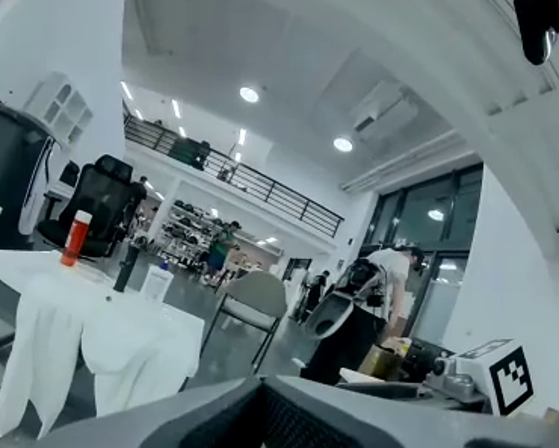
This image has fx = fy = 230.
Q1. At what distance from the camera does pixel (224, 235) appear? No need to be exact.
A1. It's 519 cm away.

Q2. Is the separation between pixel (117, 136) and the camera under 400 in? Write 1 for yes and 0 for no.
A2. 1

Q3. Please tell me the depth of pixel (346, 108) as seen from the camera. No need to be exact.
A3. The depth is 570 cm.

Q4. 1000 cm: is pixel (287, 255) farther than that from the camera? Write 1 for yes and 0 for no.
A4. 0

